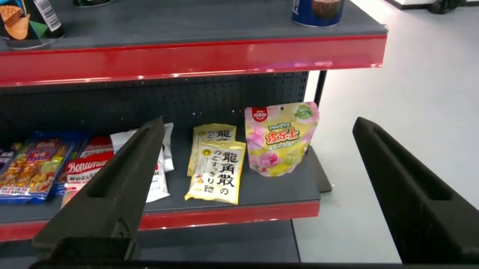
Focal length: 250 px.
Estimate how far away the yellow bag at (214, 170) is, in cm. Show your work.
Real size ~ 11.8 cm
Edges: (196, 168), (240, 175)
Size in the image = sqrt((240 - 196)**2 + (175 - 168)**2) = 45 px
Depth = focal length * real size / size in the image = 250 * 11.8 / 45 = 65.6 cm
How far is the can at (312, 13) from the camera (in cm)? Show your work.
Real size ~ 6.0 cm
Edges: (293, 13), (341, 13)
Size in the image = 341 - 293 = 48 px
Depth = focal length * real size / size in the image = 250 * 6.0 / 48 = 31.2 cm
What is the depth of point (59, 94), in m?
0.682
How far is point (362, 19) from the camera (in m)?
0.327
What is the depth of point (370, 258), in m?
1.006
